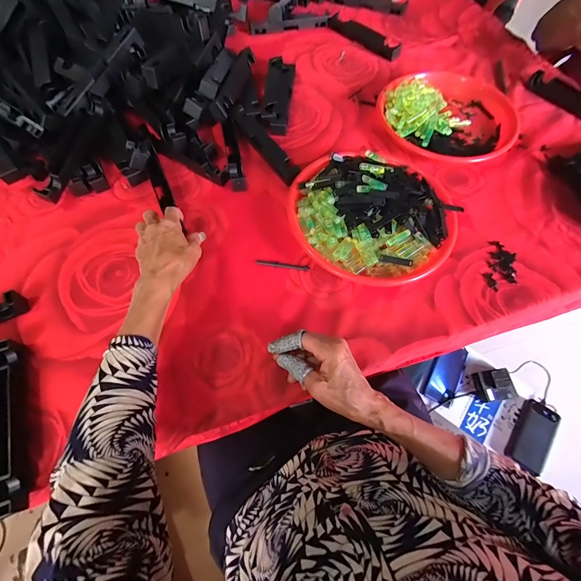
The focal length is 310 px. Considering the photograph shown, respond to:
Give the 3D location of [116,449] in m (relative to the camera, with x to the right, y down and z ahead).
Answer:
(-0.150, 0.137, 0.269)

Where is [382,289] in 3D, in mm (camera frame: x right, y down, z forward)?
(131, -2, 443)

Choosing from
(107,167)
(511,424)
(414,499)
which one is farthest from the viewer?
(511,424)

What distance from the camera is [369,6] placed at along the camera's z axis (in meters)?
0.788

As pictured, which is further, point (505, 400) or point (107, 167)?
point (505, 400)

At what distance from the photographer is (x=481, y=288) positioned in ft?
1.488

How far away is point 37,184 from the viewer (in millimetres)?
562

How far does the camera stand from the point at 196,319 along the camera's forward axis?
17.21 inches

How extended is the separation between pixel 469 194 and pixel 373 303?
0.285 metres

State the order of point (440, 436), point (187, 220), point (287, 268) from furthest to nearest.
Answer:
point (187, 220), point (287, 268), point (440, 436)

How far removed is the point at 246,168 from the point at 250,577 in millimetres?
578

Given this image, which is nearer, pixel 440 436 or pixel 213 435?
pixel 440 436

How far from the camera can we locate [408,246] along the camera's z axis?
47.2cm

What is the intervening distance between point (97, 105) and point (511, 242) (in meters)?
0.720

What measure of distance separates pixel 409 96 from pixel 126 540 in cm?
74.4

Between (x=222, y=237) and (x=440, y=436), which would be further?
(x=222, y=237)

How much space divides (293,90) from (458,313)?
1.800 feet

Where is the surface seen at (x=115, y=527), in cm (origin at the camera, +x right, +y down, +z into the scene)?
(-13.4, 18.1, 23.9)

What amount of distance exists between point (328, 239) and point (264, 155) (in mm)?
220

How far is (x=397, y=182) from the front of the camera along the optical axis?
0.474 meters

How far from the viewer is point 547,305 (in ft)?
1.535

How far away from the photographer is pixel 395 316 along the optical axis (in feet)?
1.420

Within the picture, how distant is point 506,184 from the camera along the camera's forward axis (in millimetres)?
541
